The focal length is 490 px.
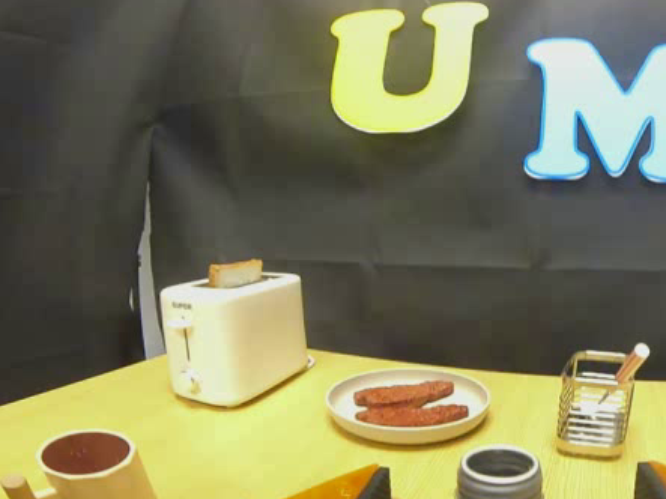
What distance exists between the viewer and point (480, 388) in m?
0.55

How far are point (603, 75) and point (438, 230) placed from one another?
41.4 centimetres

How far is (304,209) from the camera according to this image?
0.98 m

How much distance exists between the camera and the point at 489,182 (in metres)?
0.78

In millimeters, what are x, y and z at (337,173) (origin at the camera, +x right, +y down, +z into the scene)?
(3, -164, 937)

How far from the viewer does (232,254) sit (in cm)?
108.8

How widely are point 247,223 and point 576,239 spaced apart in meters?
0.67

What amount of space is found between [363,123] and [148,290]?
0.74 metres

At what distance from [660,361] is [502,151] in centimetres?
47.7

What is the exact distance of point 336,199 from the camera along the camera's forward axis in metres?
0.94

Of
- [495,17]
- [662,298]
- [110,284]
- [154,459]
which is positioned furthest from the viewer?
[110,284]

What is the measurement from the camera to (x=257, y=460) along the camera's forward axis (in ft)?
1.50

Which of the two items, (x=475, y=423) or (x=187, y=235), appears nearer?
(x=475, y=423)

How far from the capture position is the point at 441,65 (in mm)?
827

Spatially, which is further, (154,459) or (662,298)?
(662,298)

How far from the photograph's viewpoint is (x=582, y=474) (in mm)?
358

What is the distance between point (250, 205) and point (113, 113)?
48.1 centimetres

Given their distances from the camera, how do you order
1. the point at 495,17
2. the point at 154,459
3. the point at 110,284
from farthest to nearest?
the point at 110,284, the point at 495,17, the point at 154,459

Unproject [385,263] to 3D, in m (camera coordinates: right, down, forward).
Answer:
(0.094, 0.029, 0.883)

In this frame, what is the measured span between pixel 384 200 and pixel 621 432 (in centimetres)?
61.3

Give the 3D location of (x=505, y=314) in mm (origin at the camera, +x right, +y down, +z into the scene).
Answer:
(280, 124, 764)

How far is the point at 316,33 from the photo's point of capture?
98.2 cm

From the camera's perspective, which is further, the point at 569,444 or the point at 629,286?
the point at 629,286
